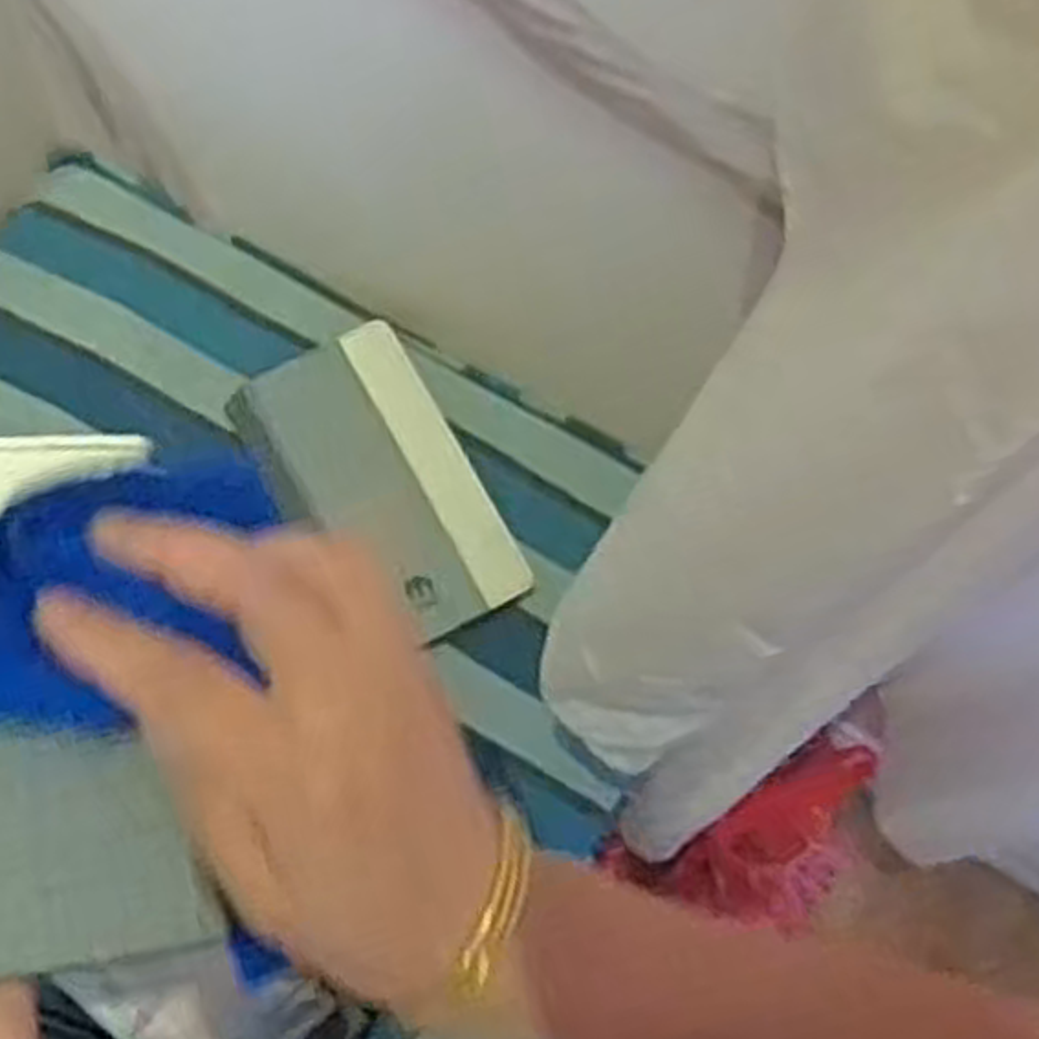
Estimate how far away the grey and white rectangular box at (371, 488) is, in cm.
95.7
